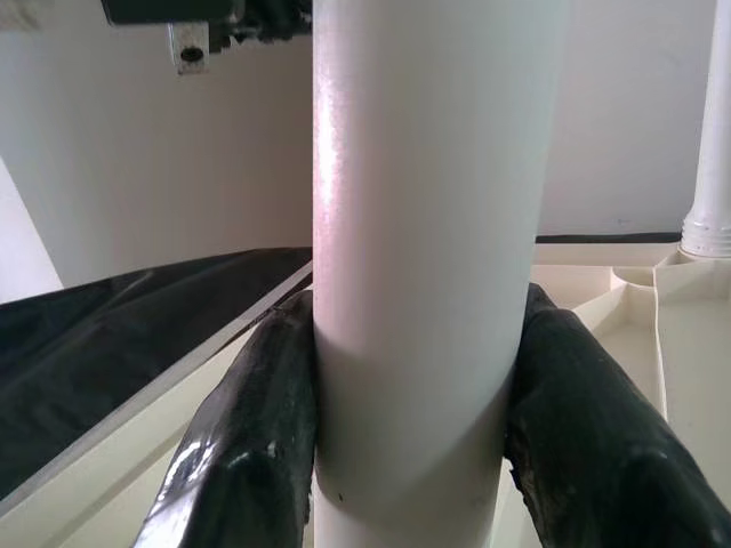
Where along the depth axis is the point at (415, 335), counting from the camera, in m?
0.064 m
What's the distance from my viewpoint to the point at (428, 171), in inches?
2.4 in
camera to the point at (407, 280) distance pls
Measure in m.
0.063 m
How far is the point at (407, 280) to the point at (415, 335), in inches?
0.3 in
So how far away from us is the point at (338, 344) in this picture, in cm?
7.0 cm
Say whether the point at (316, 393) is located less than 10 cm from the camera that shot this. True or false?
True
